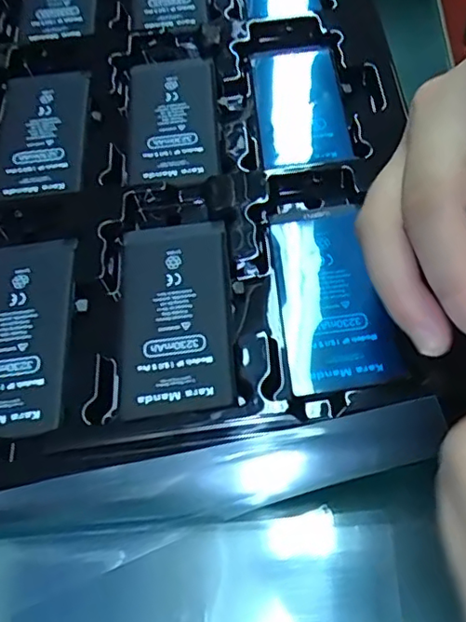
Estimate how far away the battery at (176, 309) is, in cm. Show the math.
Edges: (166, 227), (177, 414)
Actual span ≈ 7.4 cm
Apparent span = sqrt((177 - 166)^2 + (414 - 227)^2) = 187 px
Focal length ≈ 590 px
Depth = focal length * actual span / apparent span = 590 * 7.4 / 187 = 23.3 cm
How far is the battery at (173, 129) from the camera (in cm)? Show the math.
Edges: (173, 61), (173, 183)
Actual span ≈ 6.0 cm
Apparent span = 183 - 61 = 122 px
Depth = focal length * actual span / apparent span = 590 * 6.0 / 122 = 29.0 cm
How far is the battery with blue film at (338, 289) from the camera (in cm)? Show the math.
Edges: (320, 209), (350, 389)
Actual span ≈ 7.3 cm
Apparent span = sqrt((350 - 320)^2 + (389 - 209)^2) = 182 px
Depth = focal length * actual span / apparent span = 590 * 7.3 / 182 = 23.7 cm
